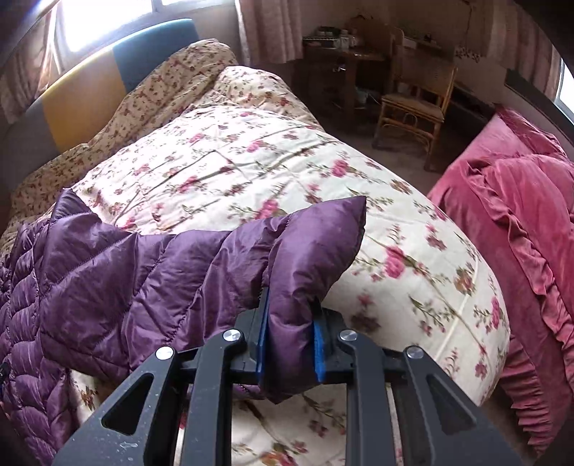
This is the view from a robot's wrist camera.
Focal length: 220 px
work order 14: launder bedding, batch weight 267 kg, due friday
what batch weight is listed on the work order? 267 kg
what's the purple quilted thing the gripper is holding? a puffy jacket
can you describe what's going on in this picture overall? a black gripper is holding up part of a purple quilted jacket over a bed with a floral cover. there's a wooden chair and a table in the background, and some pink ruffled bedding off to the right. curtained windows let in light at the top.
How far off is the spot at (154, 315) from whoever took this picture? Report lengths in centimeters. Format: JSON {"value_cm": 12.8}
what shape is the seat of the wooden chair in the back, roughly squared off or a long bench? it's roughly squared off, like a normal single chair seat.
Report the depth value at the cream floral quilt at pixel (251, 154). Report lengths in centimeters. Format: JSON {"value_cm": 26.1}
